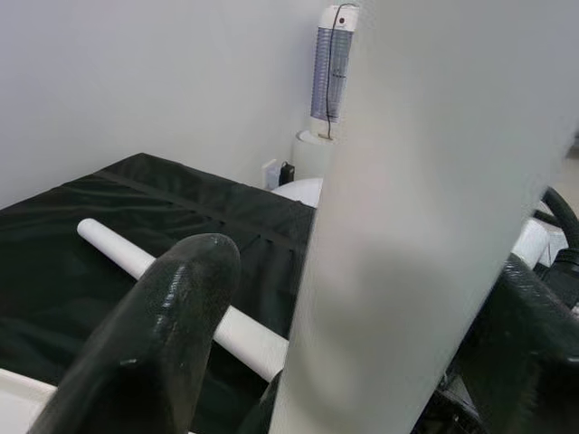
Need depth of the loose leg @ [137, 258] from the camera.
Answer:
From the viewpoint of this photo, the loose leg @ [137, 258] is 37.9 cm away.
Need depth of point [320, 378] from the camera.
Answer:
From the viewpoint of this photo, point [320, 378] is 7.6 cm away.
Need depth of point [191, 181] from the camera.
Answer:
From the viewpoint of this photo, point [191, 181] is 58.5 cm away.
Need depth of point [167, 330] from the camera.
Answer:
From the viewpoint of this photo, point [167, 330] is 6.0 cm away.
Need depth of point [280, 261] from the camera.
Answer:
From the viewpoint of this photo, point [280, 261] is 42.0 cm away.
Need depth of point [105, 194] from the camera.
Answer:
From the viewpoint of this photo, point [105, 194] is 53.8 cm away.
